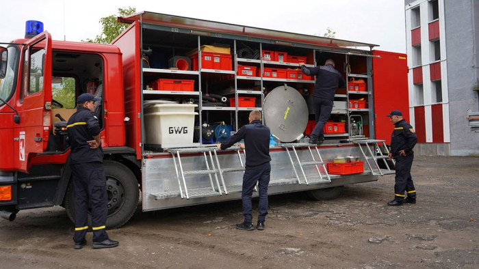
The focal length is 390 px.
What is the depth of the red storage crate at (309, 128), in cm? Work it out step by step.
Edges: (313, 119), (307, 135)
True span ≈ 37.1 cm
Span in the image = sqrt((313 - 307)^2 + (135 - 119)^2) = 17 px
Depth = focal length * true span / span in the image = 390 * 37.1 / 17 = 851.1 cm
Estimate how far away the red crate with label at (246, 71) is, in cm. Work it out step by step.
Edges: (237, 70), (256, 71)
True span ≈ 36.4 cm
Span in the image = sqrt((256 - 237)^2 + (71 - 70)^2) = 19 px
Depth = focal length * true span / span in the image = 390 * 36.4 / 19 = 747.2 cm
